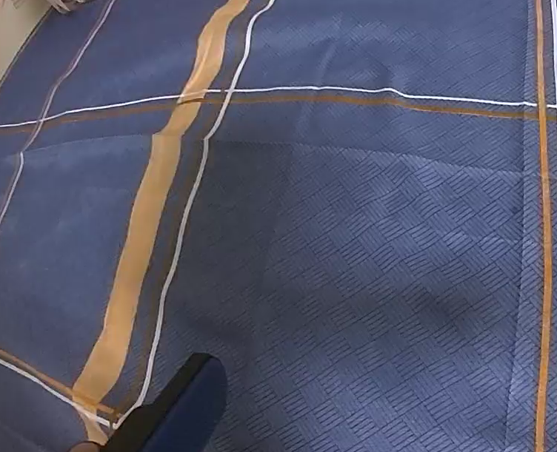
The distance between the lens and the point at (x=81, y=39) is 44.1cm.
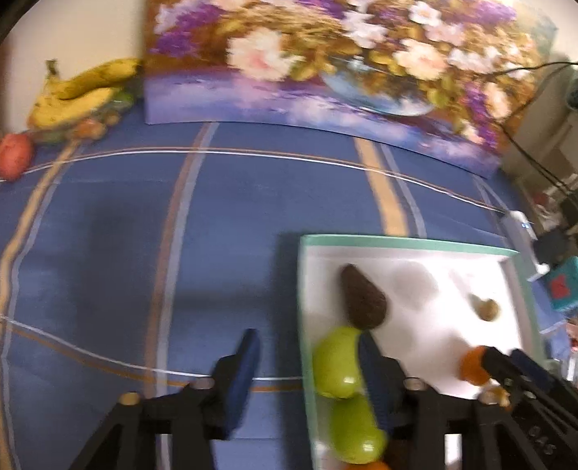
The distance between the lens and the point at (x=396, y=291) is 20.4cm.
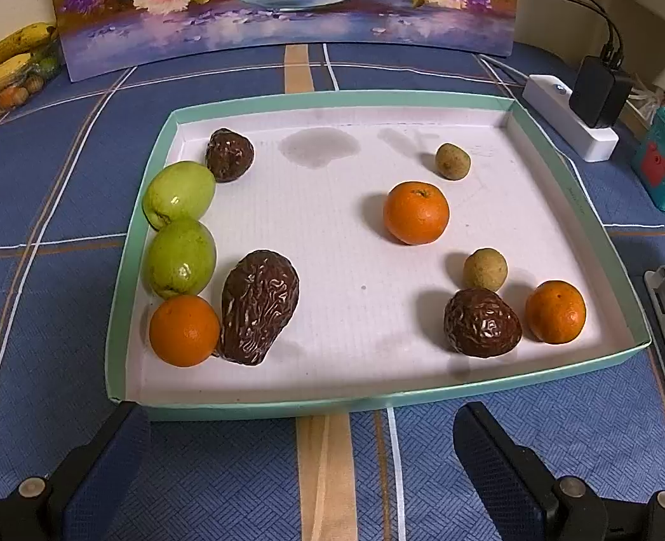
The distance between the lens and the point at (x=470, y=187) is 26.3cm.
